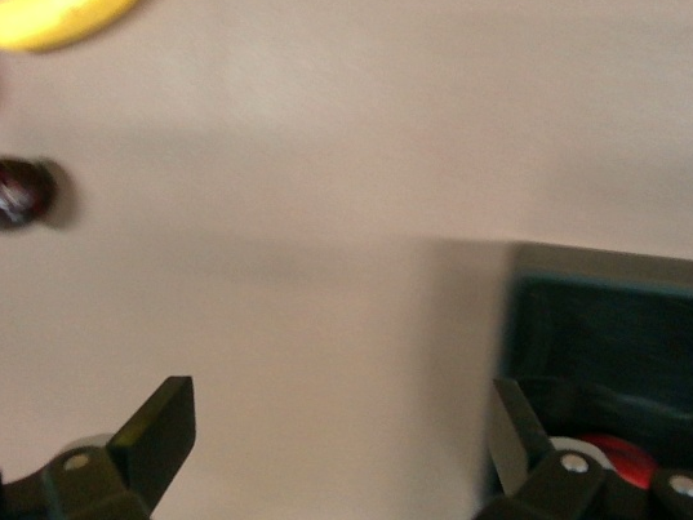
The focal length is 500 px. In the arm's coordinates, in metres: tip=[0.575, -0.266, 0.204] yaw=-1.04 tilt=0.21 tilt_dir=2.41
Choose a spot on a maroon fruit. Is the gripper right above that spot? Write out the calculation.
Maroon fruit: pixel (9, 191)
Spot straight below the gripper: (417, 256)
Gap right in the image ~ -0.307 m
Gap up in the image ~ 0.054 m
Image right, in the arm's axes = (cos(yaw), sin(yaw)) = (cos(-1.04), sin(-1.04)) = (0.506, -0.862)
Image up, in the arm's axes = (-sin(yaw), cos(yaw)) = (0.862, 0.506)
Move = gap right * image right + gap up * image up = -0.307 * (0.506, -0.862) + 0.054 * (0.862, 0.506) = (-0.109, 0.292) m
Target = tip + move = (0.575, -0.266) + (-0.109, 0.292) = (0.466, 0.026) m
Distance to move = sqrt((-0.109)**2 + 0.292**2) = 0.312 m
Lined up (within 0.02 m)? 0.312 >= 0.02, so no
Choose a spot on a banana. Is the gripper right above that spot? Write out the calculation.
Banana: pixel (54, 10)
Spot straight below the gripper: (417, 256)
Gap right in the image ~ -0.254 m
Gap up in the image ~ 0.182 m
Image right, in the arm's axes = (cos(yaw), sin(yaw)) = (cos(-1.04), sin(-1.04)) = (0.506, -0.862)
Image up, in the arm's axes = (-sin(yaw), cos(yaw)) = (0.862, 0.506)
Move = gap right * image right + gap up * image up = -0.254 * (0.506, -0.862) + 0.182 * (0.862, 0.506) = (0.028, 0.311) m
Target = tip + move = (0.575, -0.266) + (0.028, 0.311) = (0.603, 0.045) m
Distance to move = sqrt(0.028**2 + 0.311**2) = 0.312 m
Lined up (within 0.02 m)? 0.312 >= 0.02, so no
